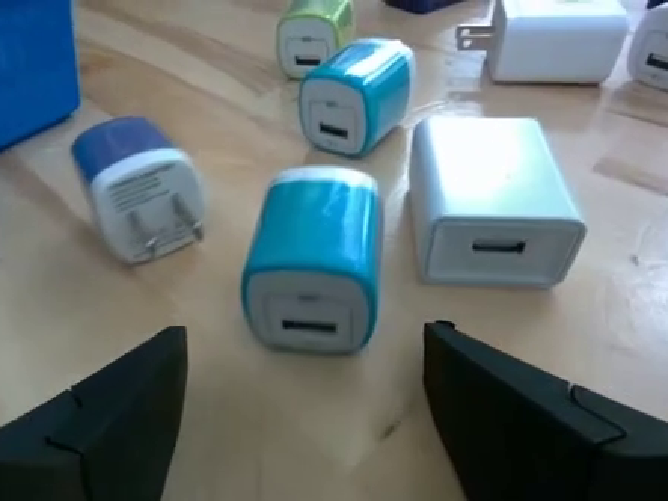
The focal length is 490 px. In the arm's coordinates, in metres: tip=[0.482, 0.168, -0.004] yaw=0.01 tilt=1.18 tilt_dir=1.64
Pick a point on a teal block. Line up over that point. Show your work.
Teal block: at (309, 258)
Spot straight below the gripper: (317, 353)
Gap right in the image: about 0.001 m
Gap up in the image: about 0.006 m
Image right, in the arm's axes = (cos(yaw), sin(yaw)) = (cos(0.01), sin(0.01)) = (1.000, 0.010)
Image up, in the arm's axes = (-sin(yaw), cos(yaw)) = (-0.010, 1.000)
Move = gap right * image right + gap up * image up = 0.001 * (1.000, 0.010) + 0.006 * (-0.010, 1.000) = (0.001, 0.006) m
Target = tip + move = (0.482, 0.168) + (0.001, 0.006) = (0.483, 0.174) m
Distance to move = sqrt(0.001^2 + 0.006^2) = 0.006 m
Already lined up (within 0.02 m)? 0.006 < 0.02, so yes
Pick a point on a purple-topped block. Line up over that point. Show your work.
Purple-topped block: at (137, 180)
Spot straight below the gripper: (317, 353)
Gap right in the image: about -0.042 m
Gap up in the image: about 0.042 m
Image right, in the arm's axes = (cos(yaw), sin(yaw)) = (cos(0.01), sin(0.01)) = (1.000, 0.010)
Image up, in the arm's axes = (-sin(yaw), cos(yaw)) = (-0.010, 1.000)
Move = gap right * image right + gap up * image up = -0.042 * (1.000, 0.010) + 0.042 * (-0.010, 1.000) = (-0.042, 0.042) m
Target = tip + move = (0.482, 0.168) + (-0.042, 0.042) = (0.440, 0.210) m
Distance to move = sqrt((-0.042)^2 + 0.042^2) = 0.059 m
Already lined up (within 0.02 m)? 0.059 >= 0.02, so no
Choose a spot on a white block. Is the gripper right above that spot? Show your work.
White block: at (492, 196)
Spot straight below the gripper: (317, 353)
Gap right in the image: about 0.045 m
Gap up in the image: about 0.031 m
Image right, in the arm's axes = (cos(yaw), sin(yaw)) = (cos(0.01), sin(0.01)) = (1.000, 0.010)
Image up, in the arm's axes = (-sin(yaw), cos(yaw)) = (-0.010, 1.000)
Move = gap right * image right + gap up * image up = 0.045 * (1.000, 0.010) + 0.031 * (-0.010, 1.000) = (0.045, 0.031) m
Target = tip + move = (0.482, 0.168) + (0.045, 0.031) = (0.527, 0.199) m
Distance to move = sqrt(0.045^2 + 0.031^2) = 0.055 m
Lined up (within 0.02 m)? 0.055 >= 0.02, so no
